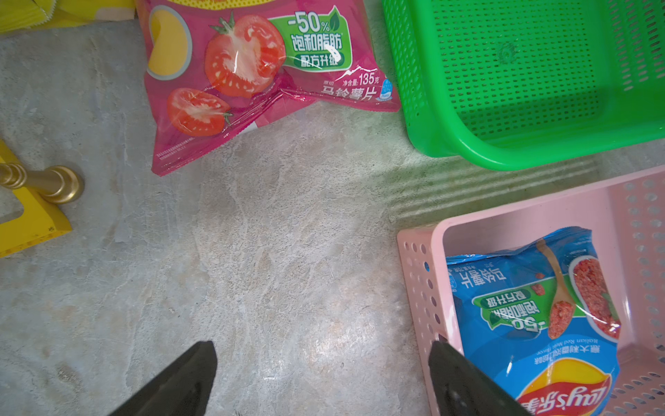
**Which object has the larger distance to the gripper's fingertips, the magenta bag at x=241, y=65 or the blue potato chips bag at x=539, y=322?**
The blue potato chips bag.

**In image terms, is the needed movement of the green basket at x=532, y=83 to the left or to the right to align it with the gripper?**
Left.

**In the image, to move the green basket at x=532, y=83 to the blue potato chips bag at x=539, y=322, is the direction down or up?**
Down.

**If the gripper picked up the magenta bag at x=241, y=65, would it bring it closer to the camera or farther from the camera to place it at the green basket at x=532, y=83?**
Farther.

